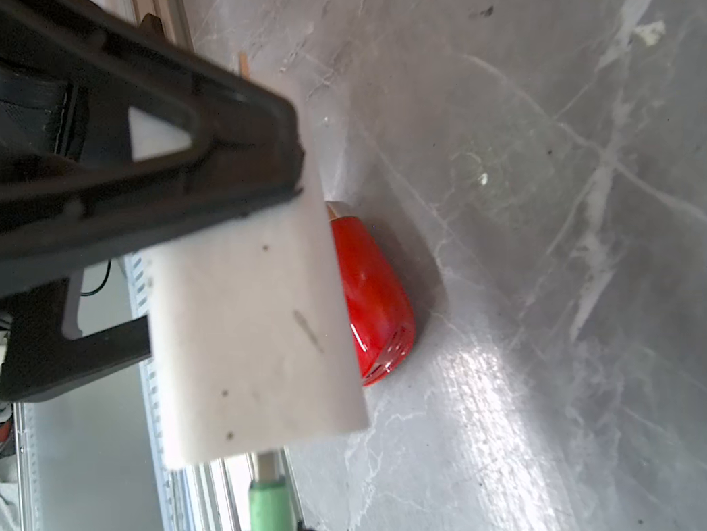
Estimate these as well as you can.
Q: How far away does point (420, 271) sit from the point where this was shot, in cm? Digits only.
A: 19.1
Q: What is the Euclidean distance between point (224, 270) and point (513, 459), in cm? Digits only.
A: 13.6
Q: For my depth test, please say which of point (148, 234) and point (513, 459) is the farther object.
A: point (513, 459)
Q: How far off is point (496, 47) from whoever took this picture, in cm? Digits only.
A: 18.0
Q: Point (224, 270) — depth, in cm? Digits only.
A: 6.6
